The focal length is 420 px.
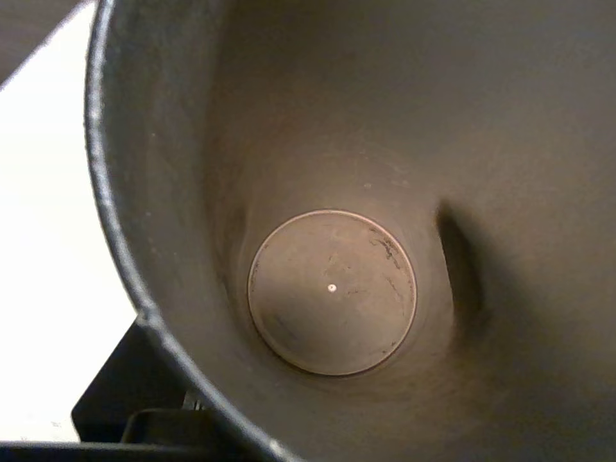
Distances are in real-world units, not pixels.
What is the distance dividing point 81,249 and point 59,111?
81 mm

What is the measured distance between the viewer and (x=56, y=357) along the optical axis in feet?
0.513

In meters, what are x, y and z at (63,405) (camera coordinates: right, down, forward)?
(-0.089, 0.064, 0.152)

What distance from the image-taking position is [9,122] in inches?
8.14

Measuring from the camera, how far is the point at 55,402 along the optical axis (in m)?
0.151

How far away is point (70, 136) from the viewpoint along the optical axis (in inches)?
8.10

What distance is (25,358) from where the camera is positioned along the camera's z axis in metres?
0.156

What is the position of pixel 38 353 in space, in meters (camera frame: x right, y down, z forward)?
(-0.102, 0.046, 0.157)

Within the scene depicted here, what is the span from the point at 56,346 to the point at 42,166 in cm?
8.8

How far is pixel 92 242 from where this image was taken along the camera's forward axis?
0.180 meters

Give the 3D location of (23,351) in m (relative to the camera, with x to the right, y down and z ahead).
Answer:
(-0.108, 0.046, 0.157)

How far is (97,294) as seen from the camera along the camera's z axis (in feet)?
0.554

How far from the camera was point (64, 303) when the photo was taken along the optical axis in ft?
0.545

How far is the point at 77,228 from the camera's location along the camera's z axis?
182 mm
